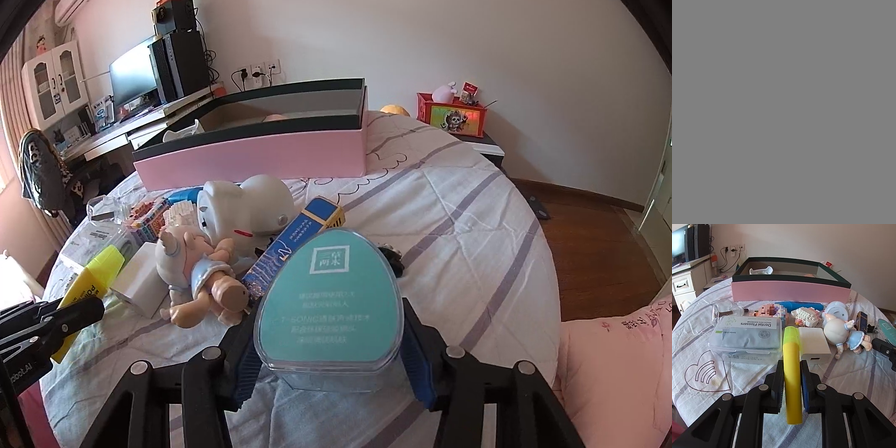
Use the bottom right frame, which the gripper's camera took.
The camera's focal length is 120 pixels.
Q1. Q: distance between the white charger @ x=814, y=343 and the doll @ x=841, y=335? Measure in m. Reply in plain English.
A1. Measured in 3D, the distance from the white charger @ x=814, y=343 to the doll @ x=841, y=335 is 0.041 m.

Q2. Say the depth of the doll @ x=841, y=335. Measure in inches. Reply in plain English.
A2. The range from the camera to the doll @ x=841, y=335 is 6.2 in.

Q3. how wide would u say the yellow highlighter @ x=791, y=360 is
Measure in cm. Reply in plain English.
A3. The true width of the yellow highlighter @ x=791, y=360 is 1.3 cm.

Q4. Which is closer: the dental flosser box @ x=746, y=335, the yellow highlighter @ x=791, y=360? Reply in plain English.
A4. Weighing the dental flosser box @ x=746, y=335 against the yellow highlighter @ x=791, y=360 for camera distance, the nearer is the yellow highlighter.

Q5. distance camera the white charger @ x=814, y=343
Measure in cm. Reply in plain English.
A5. Seen from the camera, the white charger @ x=814, y=343 lies at a depth of 15.0 cm.

